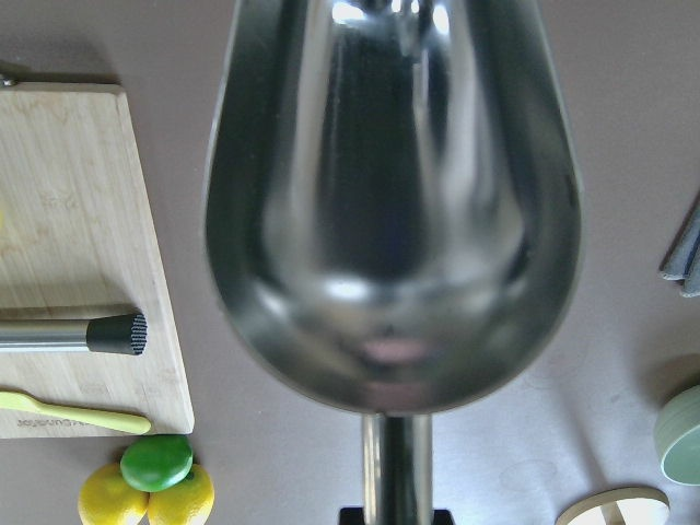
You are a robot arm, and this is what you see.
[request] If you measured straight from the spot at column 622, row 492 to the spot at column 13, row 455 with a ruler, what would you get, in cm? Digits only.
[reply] 70.6
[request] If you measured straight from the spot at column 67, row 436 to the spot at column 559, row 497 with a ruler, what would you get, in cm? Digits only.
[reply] 57.3
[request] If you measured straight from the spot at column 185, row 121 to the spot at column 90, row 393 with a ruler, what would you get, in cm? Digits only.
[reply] 26.7
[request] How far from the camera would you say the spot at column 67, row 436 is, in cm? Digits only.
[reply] 47.5
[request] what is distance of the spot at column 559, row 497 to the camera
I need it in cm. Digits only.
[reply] 64.1
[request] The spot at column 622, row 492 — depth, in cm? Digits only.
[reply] 63.6
